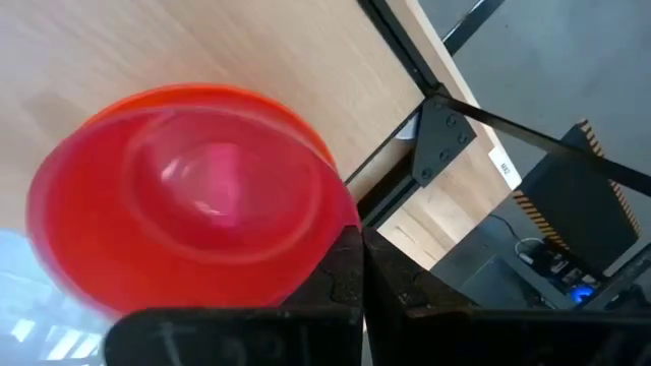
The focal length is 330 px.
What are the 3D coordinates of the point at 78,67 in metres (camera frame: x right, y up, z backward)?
(-0.100, 0.047, -0.130)

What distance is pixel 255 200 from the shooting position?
0.518ft

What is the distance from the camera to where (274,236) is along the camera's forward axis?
0.518 ft

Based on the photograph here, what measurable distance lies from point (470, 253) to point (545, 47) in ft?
2.858

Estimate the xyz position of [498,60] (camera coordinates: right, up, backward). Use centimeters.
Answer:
(64.6, 47.0, -123.2)

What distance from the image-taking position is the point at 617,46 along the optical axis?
4.652 ft

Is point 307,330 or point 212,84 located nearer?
point 307,330

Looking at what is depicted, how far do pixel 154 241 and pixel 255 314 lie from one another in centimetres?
13.7

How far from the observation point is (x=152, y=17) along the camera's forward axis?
0.131 m

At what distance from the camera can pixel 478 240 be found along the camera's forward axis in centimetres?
137.0

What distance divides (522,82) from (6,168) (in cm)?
155.0

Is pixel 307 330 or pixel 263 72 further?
pixel 263 72

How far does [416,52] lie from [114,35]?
0.515 ft

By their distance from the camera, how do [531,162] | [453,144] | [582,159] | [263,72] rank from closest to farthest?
[582,159]
[263,72]
[453,144]
[531,162]

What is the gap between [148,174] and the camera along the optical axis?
14.6cm

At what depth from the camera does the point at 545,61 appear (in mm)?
1310

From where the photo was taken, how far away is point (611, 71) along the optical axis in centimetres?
147.5

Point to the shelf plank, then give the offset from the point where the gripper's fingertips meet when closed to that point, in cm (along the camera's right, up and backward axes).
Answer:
[153, 51], offset (-8.4, 7.4, -2.7)
